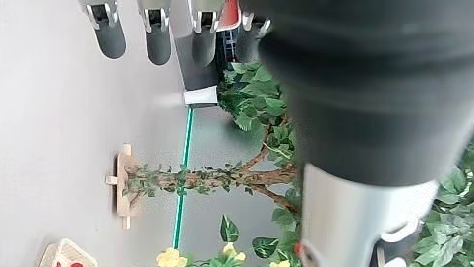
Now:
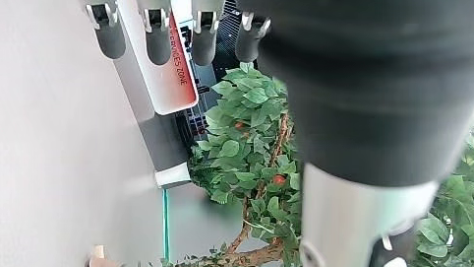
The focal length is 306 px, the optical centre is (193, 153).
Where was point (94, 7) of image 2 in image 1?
on the gripper
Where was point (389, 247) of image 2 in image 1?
on the gripper
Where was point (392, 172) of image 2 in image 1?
on the gripper
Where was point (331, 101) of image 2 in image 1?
on the gripper
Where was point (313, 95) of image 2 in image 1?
on the gripper
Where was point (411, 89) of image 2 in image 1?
on the gripper
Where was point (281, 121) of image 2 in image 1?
hidden
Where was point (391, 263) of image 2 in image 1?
on the gripper
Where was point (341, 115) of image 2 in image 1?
on the gripper
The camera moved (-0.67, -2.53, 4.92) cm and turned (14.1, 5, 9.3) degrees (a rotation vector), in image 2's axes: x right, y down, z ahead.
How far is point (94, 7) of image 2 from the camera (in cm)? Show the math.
In image 1: it moves with the camera, so can't triangulate
Depth by eye ≈ 13.8 cm
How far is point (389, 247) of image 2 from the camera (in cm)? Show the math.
In image 1: it moves with the camera, so can't triangulate
Depth by eye ≈ 7.1 cm
